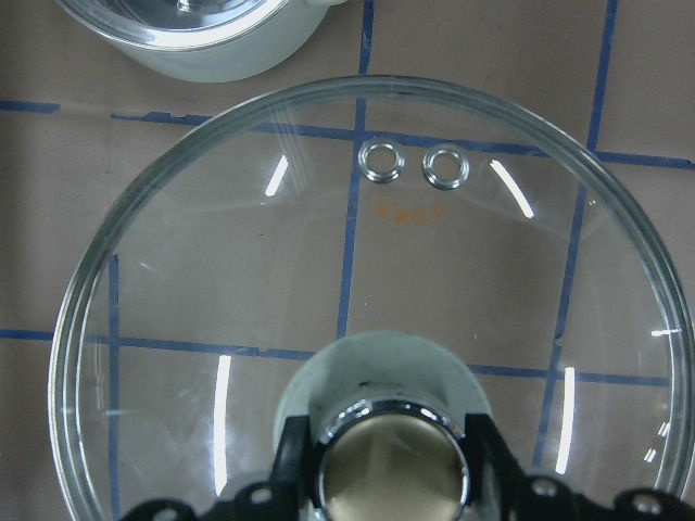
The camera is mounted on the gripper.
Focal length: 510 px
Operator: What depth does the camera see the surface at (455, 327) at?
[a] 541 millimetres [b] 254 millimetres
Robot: [a] 541 millimetres
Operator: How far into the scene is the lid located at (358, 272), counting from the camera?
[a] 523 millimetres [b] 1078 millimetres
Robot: [a] 523 millimetres
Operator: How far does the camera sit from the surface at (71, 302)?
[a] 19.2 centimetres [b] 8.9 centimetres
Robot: [a] 19.2 centimetres
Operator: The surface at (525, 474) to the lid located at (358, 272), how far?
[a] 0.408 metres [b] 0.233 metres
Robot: [a] 0.408 metres
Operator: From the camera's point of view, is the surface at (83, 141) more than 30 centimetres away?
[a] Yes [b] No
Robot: [a] Yes
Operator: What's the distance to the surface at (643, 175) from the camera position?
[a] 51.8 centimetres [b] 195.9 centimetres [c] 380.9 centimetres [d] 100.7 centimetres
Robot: [a] 51.8 centimetres
